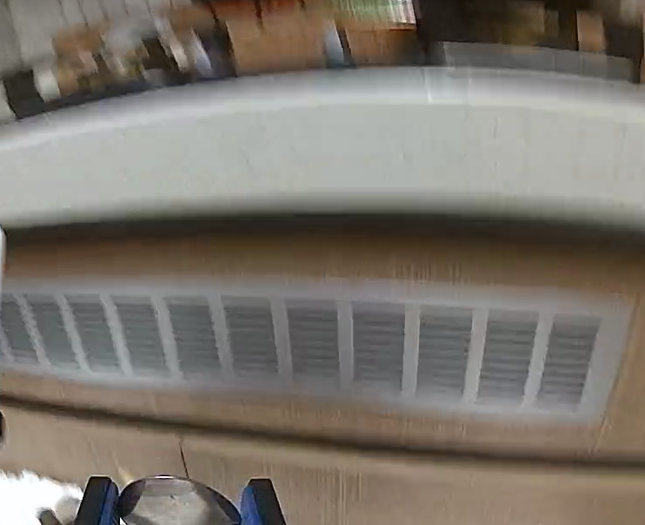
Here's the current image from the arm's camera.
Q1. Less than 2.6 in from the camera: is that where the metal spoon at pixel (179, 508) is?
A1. No

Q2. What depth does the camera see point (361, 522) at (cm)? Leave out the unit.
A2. 36.2

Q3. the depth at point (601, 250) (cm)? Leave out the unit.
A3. 25.5

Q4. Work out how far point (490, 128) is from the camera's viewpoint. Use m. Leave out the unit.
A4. 0.220

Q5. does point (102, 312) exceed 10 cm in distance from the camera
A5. Yes

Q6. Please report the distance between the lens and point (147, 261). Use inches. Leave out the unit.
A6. 12.1

